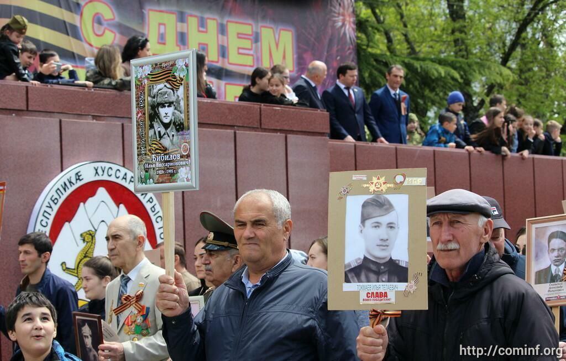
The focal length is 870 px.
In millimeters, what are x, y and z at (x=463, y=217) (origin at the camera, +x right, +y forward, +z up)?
(767, 3682, -157)

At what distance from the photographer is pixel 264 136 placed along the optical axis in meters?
10.8

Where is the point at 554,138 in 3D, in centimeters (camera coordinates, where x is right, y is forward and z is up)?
(524, 1675, 81)

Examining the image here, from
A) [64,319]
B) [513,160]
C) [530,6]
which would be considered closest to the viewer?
[64,319]

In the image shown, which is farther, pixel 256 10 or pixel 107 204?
pixel 256 10

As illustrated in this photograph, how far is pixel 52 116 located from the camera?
9289 millimetres

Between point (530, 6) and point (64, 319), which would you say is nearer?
point (64, 319)

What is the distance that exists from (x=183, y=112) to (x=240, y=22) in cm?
969

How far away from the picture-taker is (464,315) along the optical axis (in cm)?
355

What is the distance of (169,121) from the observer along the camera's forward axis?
4516 mm

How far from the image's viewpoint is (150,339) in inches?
220

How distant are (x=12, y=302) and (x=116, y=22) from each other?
714 centimetres

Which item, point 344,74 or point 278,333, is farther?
point 344,74

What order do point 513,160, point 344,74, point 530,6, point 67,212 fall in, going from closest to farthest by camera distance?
point 67,212, point 344,74, point 513,160, point 530,6

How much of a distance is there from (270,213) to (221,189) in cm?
615

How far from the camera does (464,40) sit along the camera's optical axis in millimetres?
24562

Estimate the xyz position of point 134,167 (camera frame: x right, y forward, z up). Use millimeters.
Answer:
(-802, 4664, 71)

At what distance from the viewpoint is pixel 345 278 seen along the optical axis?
3785mm

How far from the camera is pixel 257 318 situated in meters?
4.12

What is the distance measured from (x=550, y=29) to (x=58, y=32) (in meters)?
16.9

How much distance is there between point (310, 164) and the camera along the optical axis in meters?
11.2

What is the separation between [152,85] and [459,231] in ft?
6.21

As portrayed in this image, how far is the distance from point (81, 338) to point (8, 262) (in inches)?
126
